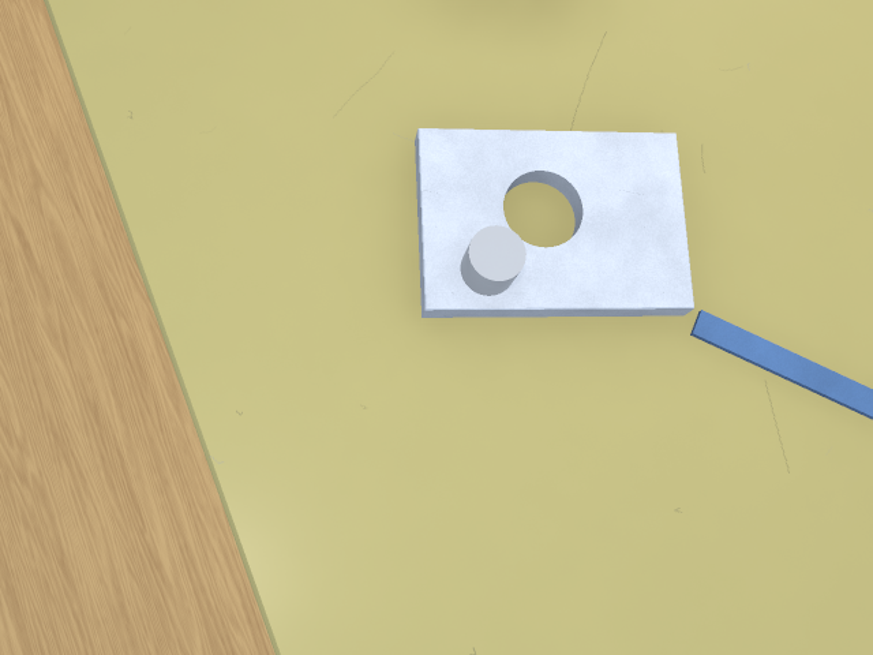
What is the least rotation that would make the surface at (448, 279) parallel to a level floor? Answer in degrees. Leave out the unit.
0
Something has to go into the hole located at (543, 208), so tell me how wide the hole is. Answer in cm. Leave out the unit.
3.5
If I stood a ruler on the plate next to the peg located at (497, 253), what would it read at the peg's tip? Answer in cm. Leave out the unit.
2.2
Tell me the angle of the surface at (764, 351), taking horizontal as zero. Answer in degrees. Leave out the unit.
0
